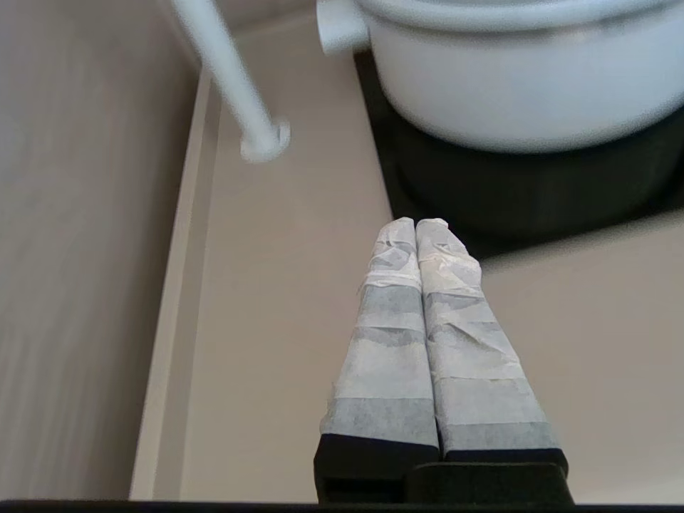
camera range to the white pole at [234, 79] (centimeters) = 43.5
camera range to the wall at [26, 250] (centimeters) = 32.9
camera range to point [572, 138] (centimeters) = 37.3
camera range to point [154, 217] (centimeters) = 46.9
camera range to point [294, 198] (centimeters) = 45.1
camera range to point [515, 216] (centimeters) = 36.9
